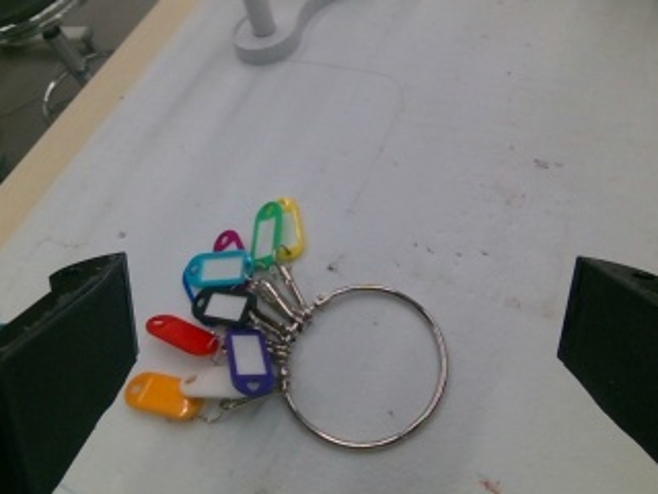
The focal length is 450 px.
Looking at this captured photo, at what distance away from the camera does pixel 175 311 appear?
27.3 centimetres

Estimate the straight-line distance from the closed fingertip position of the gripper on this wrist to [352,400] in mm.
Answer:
139

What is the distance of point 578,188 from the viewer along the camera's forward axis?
0.273 meters

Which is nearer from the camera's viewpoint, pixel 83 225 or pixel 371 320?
pixel 371 320

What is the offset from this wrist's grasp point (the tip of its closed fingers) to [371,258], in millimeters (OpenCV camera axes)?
(22, -1, 157)

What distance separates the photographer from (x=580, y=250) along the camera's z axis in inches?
10.01

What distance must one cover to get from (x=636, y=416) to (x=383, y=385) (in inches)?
6.51

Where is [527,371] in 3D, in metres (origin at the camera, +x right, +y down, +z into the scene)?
(0.098, 0.062, 0.227)

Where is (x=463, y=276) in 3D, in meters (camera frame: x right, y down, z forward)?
(0.075, 0.017, 0.257)

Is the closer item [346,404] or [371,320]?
[346,404]

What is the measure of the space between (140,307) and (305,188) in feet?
0.437

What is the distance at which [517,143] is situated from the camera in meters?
0.296

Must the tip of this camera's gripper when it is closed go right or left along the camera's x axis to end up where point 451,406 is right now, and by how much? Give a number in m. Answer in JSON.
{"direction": "right", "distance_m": 0.057}

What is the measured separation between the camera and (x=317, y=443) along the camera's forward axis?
0.225m

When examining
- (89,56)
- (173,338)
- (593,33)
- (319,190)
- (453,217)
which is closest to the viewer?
(173,338)

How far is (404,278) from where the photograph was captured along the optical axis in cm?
26.1

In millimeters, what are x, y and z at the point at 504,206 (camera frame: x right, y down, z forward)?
(105, -24, 274)

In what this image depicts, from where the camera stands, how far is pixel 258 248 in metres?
0.280

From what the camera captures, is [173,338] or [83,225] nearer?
[173,338]

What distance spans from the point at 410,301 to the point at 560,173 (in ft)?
0.410

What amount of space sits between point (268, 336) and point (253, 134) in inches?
6.46

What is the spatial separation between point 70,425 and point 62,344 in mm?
13

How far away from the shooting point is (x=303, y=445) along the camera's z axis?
0.225 m

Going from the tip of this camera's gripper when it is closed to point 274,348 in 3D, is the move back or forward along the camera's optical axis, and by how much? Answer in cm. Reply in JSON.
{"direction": "forward", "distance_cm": 13.1}

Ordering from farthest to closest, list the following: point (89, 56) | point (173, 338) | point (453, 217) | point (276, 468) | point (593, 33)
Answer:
point (89, 56) → point (593, 33) → point (453, 217) → point (173, 338) → point (276, 468)

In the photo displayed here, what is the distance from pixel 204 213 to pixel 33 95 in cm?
158.9

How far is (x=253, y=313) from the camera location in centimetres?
25.0
